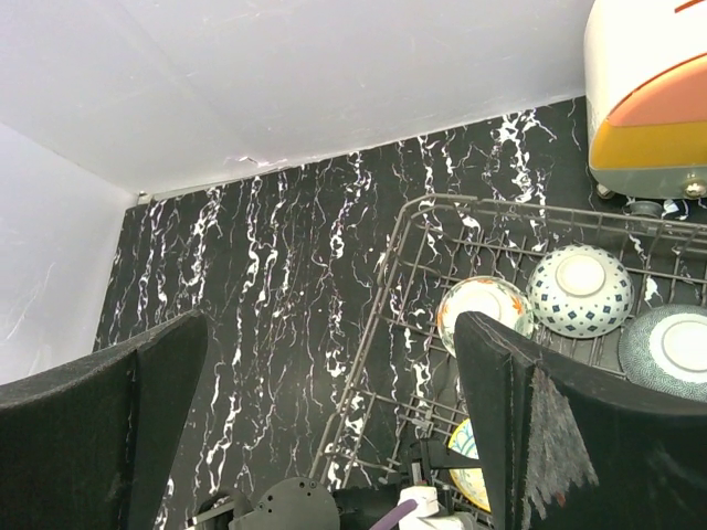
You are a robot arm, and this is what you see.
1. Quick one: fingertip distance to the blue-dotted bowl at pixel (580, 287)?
16.6 inches.
